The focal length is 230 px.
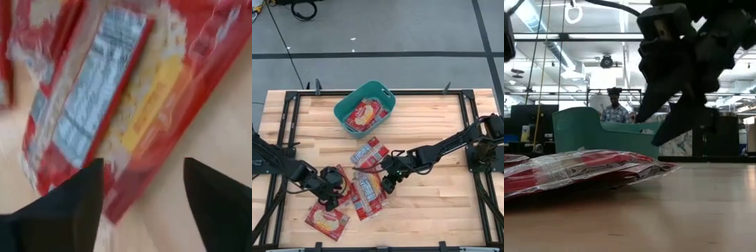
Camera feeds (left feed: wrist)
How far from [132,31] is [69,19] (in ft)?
0.231

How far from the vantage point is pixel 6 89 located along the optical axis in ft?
0.829

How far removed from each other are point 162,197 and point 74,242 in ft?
0.346

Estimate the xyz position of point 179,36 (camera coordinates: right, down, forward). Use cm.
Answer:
(3.0, -5.1, 13.0)

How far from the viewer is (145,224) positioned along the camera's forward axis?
164 mm

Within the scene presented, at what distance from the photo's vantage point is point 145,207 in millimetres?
164

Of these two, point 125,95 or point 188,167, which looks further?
point 125,95

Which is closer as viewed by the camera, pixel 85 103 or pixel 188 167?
pixel 188 167

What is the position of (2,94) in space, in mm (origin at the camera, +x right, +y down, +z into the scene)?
(-138, -35, 253)

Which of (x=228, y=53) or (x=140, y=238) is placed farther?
(x=140, y=238)

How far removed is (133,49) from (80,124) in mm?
62

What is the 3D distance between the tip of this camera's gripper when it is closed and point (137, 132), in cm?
3.8

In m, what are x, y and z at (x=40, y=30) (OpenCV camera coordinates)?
(-0.078, -0.087, 0.207)

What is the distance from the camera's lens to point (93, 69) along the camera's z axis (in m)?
0.159

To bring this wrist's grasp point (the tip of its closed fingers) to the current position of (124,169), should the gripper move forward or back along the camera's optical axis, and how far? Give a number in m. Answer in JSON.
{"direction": "forward", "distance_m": 0.040}

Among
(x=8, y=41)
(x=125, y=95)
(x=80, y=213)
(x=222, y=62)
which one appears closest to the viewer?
(x=80, y=213)

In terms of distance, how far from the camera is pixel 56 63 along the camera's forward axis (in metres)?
0.190

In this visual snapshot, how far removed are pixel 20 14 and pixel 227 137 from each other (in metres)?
0.229

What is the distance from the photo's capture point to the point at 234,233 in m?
0.066

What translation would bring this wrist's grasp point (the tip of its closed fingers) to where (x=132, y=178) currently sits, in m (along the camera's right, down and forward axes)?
(-0.006, 0.014, 0.036)

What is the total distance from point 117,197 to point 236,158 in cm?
7.8

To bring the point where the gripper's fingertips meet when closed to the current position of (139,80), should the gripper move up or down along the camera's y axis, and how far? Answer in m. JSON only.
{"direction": "up", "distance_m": 0.048}

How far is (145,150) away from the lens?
0.459ft

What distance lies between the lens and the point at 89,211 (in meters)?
0.075

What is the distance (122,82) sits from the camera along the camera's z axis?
0.146 metres

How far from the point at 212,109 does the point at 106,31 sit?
88mm

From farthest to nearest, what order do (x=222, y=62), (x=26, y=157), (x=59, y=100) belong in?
(x=26, y=157)
(x=59, y=100)
(x=222, y=62)
